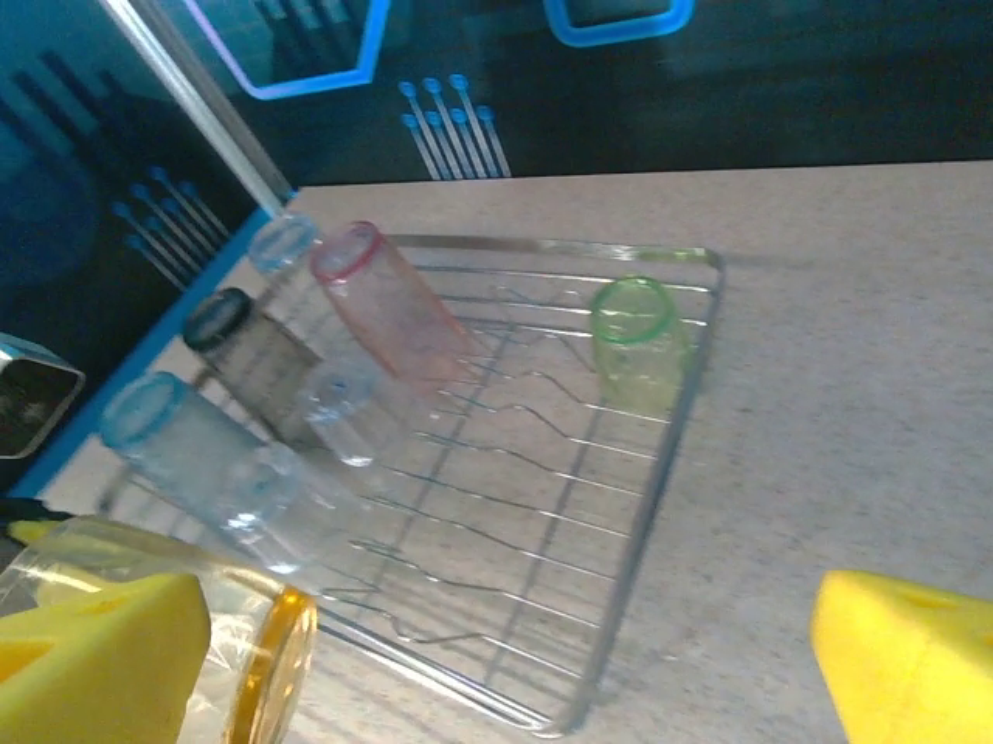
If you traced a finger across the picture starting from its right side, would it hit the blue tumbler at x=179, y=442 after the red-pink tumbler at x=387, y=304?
Yes

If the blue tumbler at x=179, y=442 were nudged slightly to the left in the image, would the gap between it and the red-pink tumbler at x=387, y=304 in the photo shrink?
No

